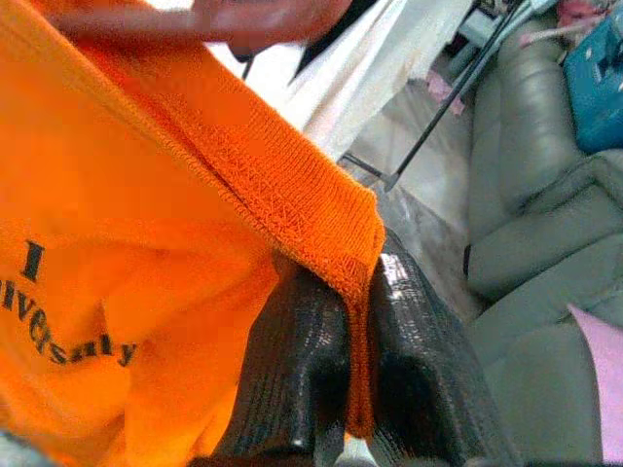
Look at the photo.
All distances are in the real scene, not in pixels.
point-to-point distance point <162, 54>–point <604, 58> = 141.4 centimetres.
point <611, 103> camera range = 96.0 centimetres.
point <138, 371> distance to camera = 15.5 centimetres.
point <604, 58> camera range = 111.4 centimetres.
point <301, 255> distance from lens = 6.8 centimetres.
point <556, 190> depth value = 96.7 centimetres.
